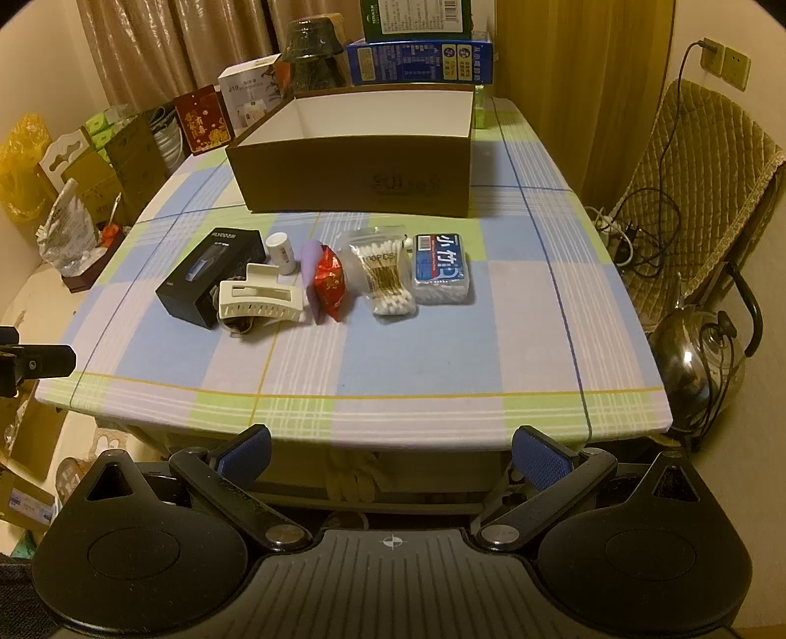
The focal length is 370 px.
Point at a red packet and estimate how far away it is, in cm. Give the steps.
Pixel: (330, 282)
Edges: (324, 311), (336, 254)
Size in the image = √((336 − 324)² + (311 − 254)²) = 58 px
Physical size ≈ 6.0 cm
Depth = focal length × physical size ÷ size in the image = 370 × 6.0 ÷ 58 = 38.3 cm
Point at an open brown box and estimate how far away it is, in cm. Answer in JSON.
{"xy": [354, 172], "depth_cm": 44.1}
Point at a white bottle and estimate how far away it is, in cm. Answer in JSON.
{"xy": [282, 252], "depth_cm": 40.2}
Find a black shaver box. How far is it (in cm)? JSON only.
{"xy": [209, 275], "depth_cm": 37.8}
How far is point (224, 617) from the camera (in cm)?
3.5
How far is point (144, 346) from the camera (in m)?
0.38
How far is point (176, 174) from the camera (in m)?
0.68
